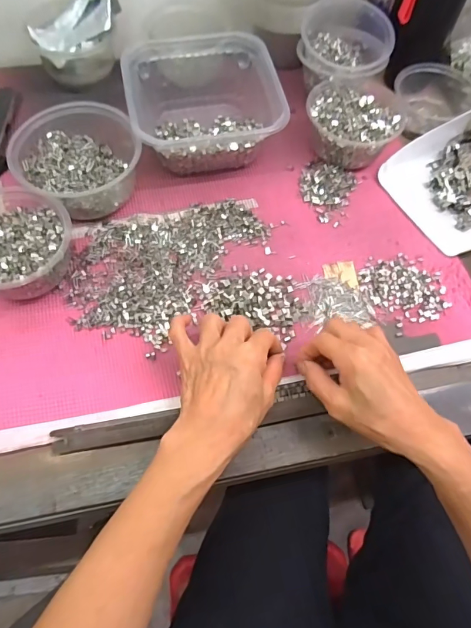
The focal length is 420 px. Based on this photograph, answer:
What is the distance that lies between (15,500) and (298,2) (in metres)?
0.632

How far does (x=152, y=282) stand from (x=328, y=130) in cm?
26.7

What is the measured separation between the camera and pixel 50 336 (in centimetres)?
42.0

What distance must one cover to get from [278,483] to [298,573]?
0.096 meters

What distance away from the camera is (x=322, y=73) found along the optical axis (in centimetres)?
53.8

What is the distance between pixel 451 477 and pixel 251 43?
50.9cm

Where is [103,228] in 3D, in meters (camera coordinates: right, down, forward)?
(-0.149, -0.097, 0.476)

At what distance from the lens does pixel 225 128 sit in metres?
0.548

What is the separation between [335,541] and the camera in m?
0.950

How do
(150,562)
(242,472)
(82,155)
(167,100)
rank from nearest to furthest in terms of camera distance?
(150,562)
(242,472)
(82,155)
(167,100)

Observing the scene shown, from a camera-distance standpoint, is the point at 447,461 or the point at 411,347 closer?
the point at 447,461

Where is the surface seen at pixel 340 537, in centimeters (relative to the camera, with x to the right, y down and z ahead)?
(23.8, 50.8, 96.1)

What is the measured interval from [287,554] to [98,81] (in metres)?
0.655

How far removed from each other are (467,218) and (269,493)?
40.3cm

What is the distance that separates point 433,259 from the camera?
1.563 feet

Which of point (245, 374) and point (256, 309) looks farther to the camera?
point (256, 309)

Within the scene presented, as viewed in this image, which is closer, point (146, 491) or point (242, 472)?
point (146, 491)

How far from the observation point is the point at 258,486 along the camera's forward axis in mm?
519

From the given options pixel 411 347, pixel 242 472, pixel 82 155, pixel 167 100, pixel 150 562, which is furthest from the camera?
pixel 167 100

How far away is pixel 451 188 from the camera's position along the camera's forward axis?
50.3 cm

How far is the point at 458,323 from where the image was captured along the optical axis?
441mm

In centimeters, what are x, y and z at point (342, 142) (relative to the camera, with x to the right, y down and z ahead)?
(12.3, -19.8, 48.7)

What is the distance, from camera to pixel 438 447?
0.310 meters
